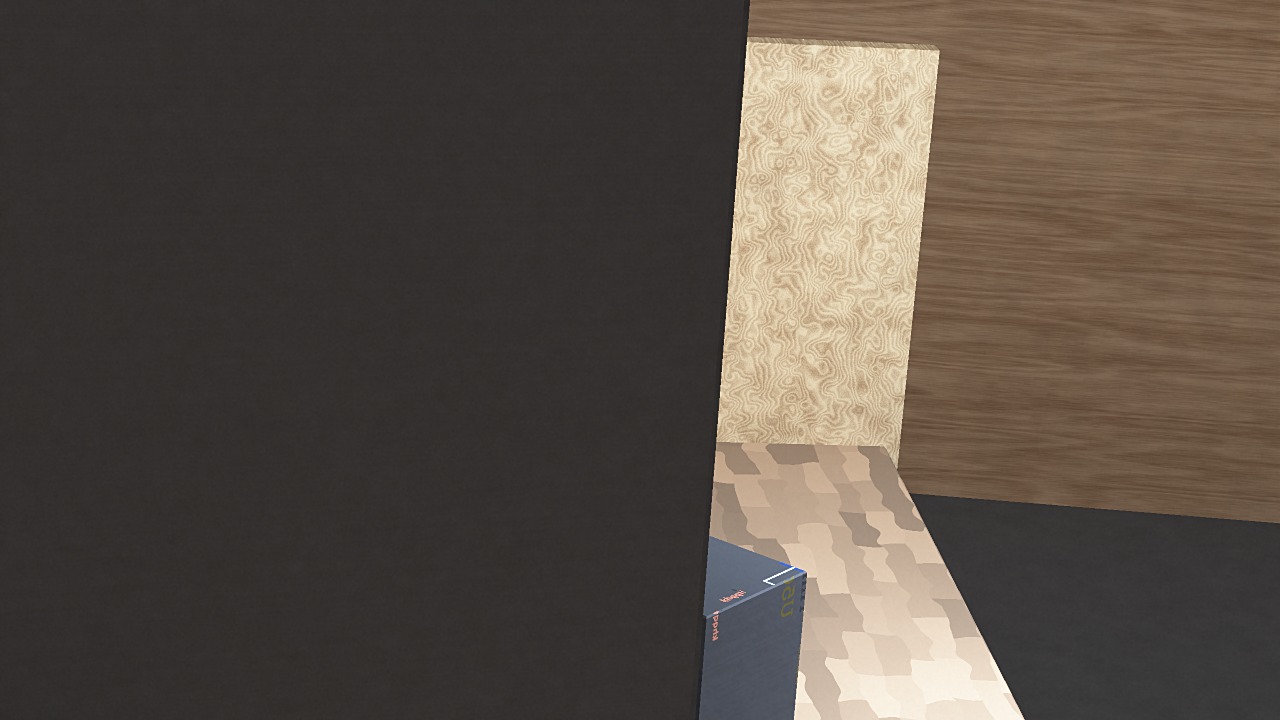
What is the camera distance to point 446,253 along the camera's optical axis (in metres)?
0.844

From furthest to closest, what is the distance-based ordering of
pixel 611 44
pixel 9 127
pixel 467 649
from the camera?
1. pixel 467 649
2. pixel 611 44
3. pixel 9 127

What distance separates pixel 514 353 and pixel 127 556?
148mm

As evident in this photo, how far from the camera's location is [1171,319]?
4035mm

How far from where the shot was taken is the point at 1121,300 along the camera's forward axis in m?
4.030

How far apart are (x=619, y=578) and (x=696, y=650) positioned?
4.7 cm

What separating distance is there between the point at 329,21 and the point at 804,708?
76.1 cm

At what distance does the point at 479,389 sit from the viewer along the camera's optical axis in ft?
2.835

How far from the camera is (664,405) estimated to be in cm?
88.8

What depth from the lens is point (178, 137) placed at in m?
0.804

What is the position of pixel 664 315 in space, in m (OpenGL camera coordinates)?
(0.009, 0.016, -0.876)

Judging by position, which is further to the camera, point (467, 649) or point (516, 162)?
point (467, 649)

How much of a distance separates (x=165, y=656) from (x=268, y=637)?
36 millimetres

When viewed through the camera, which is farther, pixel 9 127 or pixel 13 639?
pixel 13 639

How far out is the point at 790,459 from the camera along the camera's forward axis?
186.3cm

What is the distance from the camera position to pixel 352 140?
32.35 inches

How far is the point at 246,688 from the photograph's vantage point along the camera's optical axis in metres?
0.874

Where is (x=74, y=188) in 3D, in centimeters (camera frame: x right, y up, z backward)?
(-18.0, 5.5, -79.9)

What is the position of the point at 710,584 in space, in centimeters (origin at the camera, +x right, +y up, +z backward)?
(3.1, -9.9, -110.1)

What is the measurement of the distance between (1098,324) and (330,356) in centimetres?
331.1

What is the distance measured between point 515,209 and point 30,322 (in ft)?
0.537

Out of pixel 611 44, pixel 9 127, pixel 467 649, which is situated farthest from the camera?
pixel 467 649

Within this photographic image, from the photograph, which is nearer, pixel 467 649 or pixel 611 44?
pixel 611 44
